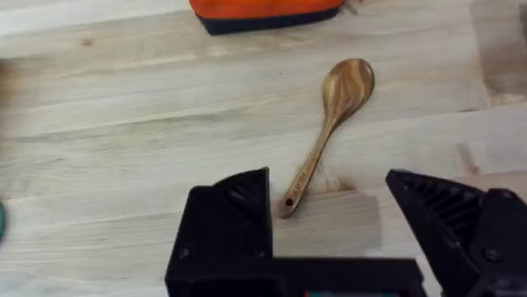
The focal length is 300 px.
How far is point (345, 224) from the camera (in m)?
0.391
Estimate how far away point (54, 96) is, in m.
0.460
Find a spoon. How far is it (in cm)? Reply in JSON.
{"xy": [348, 85], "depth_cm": 41.7}
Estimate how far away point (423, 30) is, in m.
0.454
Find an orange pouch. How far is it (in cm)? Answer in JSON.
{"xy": [227, 16], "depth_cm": 43.7}
